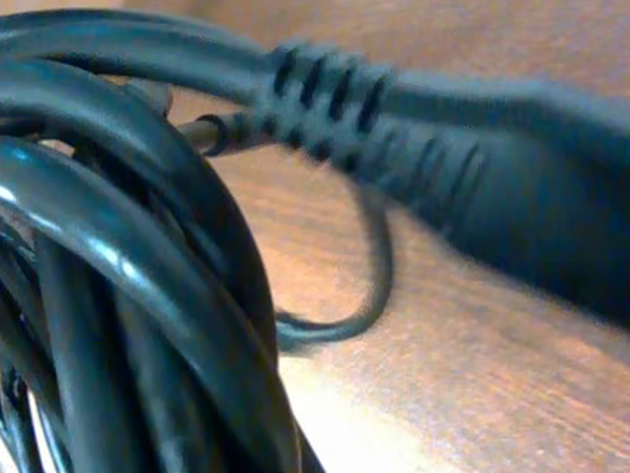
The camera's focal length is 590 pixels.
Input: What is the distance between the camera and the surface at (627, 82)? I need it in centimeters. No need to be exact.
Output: 26 cm
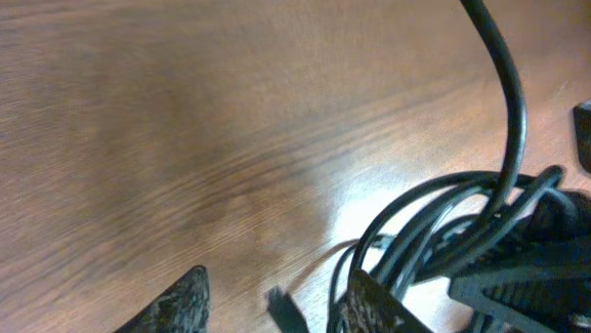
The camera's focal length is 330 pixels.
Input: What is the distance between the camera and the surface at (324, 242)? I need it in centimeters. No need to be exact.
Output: 31 cm
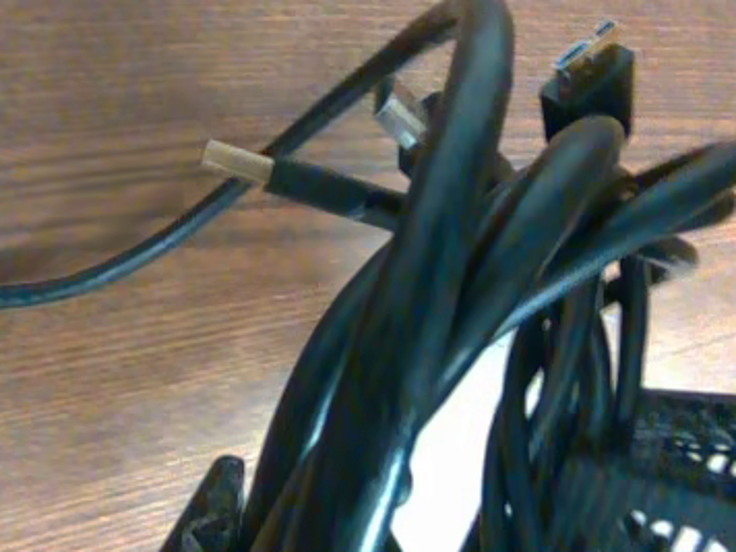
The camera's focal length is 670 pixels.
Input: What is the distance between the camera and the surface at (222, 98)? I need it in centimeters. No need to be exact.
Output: 20 cm
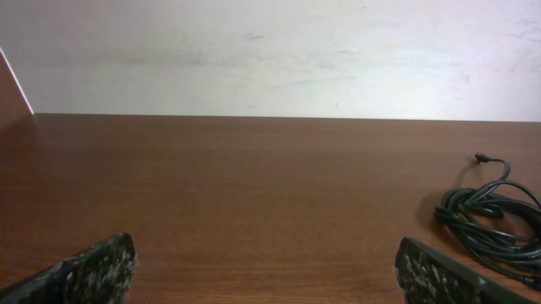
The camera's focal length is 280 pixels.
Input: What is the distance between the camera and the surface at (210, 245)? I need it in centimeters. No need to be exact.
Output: 31 cm
